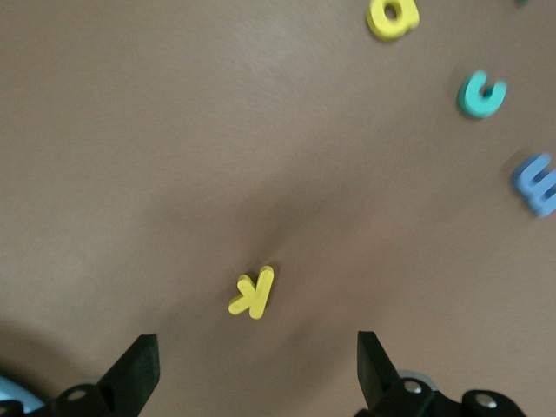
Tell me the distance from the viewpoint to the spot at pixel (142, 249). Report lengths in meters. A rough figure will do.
0.21 m
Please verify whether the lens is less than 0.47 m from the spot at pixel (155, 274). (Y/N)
Y
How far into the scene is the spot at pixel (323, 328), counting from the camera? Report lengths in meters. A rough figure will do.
0.23 m
